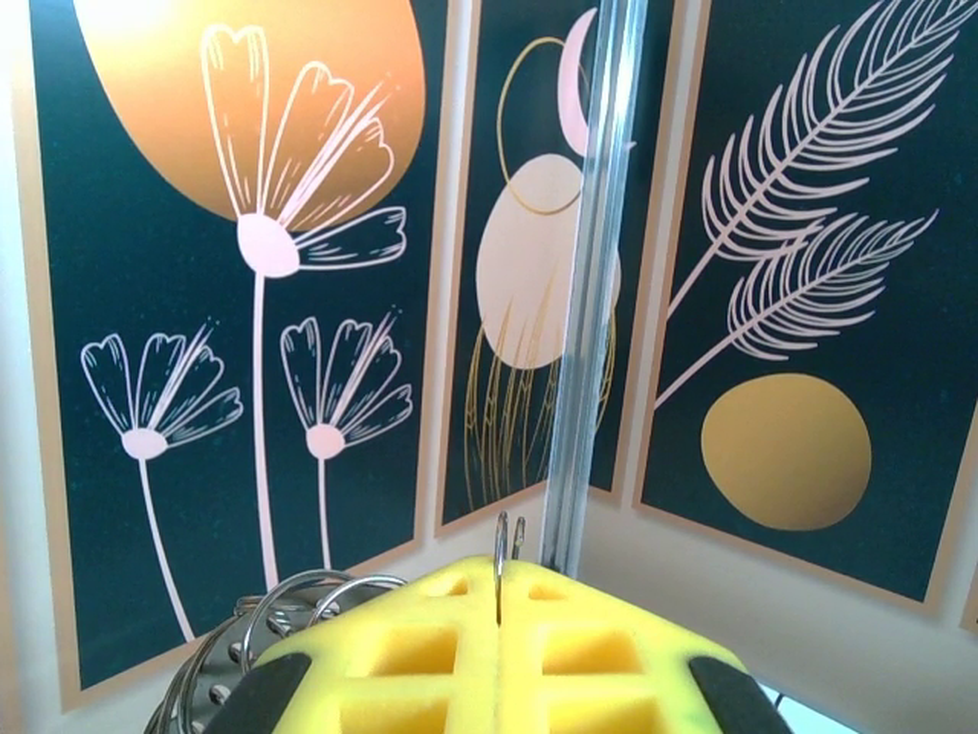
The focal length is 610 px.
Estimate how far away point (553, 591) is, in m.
0.080
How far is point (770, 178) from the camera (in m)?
0.642
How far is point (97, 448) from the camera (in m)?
0.379
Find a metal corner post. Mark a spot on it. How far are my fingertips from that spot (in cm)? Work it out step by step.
Where the fingertips would meet: at (495, 590), depth ~ 9.4 cm
Metal corner post: at (566, 520), depth ~ 84.1 cm
Forward = object depth - fingertip depth = 84.1 - 9.4 = 74.7 cm
Right of the fingertips ~ 11.0 cm
Down from the fingertips ~ 17.5 cm
Straight-line distance = sqrt(forward**2 + right**2 + down**2) = sqrt(74.7**2 + 11.0**2 + 17.5**2) = 77.5 cm
